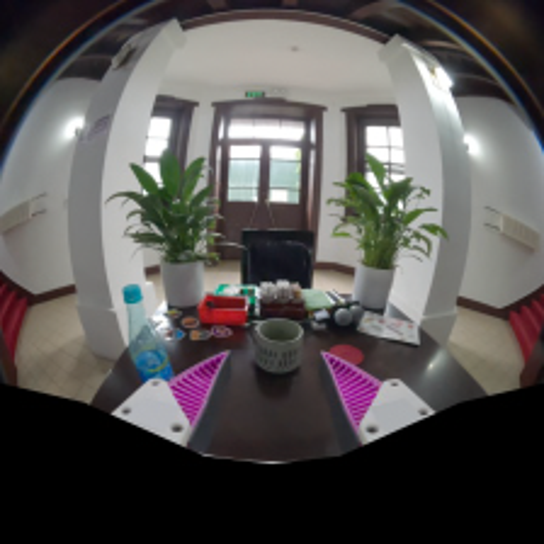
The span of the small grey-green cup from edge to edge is 92 mm.
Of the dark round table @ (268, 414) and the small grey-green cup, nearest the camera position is the dark round table.
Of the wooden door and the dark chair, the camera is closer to the dark chair.
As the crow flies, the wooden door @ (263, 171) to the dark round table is 3680 mm.
